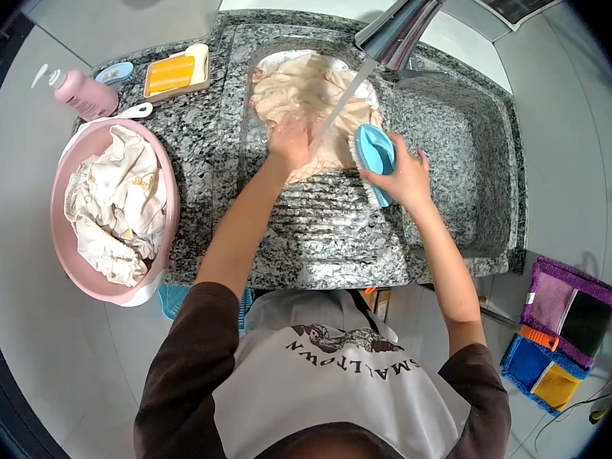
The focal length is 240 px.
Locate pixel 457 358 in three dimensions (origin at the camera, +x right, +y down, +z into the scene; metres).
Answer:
(0.190, 0.157, 0.213)

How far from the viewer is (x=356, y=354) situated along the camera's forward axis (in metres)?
0.232

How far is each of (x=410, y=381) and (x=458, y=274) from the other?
174 millimetres

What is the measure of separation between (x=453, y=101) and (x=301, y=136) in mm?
531

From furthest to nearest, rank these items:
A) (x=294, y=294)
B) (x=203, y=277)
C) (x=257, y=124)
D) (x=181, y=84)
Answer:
(x=294, y=294), (x=257, y=124), (x=181, y=84), (x=203, y=277)

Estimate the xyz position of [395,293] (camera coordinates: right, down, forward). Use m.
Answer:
(0.503, 0.352, 1.211)

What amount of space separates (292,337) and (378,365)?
0.342 feet

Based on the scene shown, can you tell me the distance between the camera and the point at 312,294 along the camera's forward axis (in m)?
0.481

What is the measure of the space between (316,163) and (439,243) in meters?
0.268

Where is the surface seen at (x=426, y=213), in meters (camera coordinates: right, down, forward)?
(0.174, -0.024, 0.307)

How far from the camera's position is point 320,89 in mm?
434

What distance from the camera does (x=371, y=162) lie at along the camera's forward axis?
359mm

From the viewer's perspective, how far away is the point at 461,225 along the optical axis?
0.637m

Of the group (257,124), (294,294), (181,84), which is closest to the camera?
(181,84)

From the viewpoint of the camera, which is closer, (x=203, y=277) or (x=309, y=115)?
(x=203, y=277)

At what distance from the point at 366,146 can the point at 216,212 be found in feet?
0.869

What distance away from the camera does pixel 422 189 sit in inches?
12.24

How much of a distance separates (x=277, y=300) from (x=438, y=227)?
33.7 cm

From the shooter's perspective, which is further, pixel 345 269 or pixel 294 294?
pixel 294 294

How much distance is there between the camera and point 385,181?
33.9 cm

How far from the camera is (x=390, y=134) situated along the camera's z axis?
32.9cm

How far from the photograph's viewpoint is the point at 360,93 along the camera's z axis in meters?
0.439

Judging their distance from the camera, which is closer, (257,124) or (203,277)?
(203,277)
